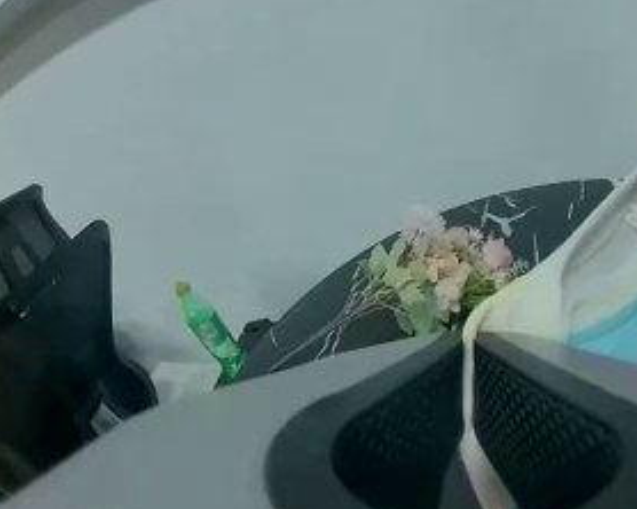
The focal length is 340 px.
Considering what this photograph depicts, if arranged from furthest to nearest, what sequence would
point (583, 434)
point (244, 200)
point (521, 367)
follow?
point (244, 200) → point (521, 367) → point (583, 434)

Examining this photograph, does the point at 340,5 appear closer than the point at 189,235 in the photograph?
Yes

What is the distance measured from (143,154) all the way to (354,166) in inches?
23.60

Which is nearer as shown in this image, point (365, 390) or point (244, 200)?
point (365, 390)

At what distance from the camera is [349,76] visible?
2.459ft

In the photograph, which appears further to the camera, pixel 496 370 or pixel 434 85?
pixel 434 85

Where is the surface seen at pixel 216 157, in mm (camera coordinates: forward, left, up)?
(937, 276, 243)

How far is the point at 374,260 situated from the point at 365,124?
1.575 feet

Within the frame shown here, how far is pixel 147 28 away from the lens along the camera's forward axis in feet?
2.622

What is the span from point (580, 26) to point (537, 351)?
0.902 meters

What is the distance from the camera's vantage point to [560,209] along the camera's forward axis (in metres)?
0.451

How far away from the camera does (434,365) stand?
9.6cm

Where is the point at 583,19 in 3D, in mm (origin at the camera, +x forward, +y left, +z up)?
(526, -597, 554)

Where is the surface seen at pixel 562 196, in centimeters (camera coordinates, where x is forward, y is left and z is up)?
(47.2, -39.8, 8.3)

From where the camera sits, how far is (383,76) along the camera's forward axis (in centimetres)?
73.0

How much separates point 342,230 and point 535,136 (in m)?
0.580

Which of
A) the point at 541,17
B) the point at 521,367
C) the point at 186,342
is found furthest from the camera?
the point at 186,342

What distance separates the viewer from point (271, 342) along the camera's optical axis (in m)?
0.505

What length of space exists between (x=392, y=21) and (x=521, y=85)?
35.3 cm

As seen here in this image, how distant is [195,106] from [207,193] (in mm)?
236

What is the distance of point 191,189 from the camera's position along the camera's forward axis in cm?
100.5

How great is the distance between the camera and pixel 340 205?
93.2cm

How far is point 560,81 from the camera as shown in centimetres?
62.5
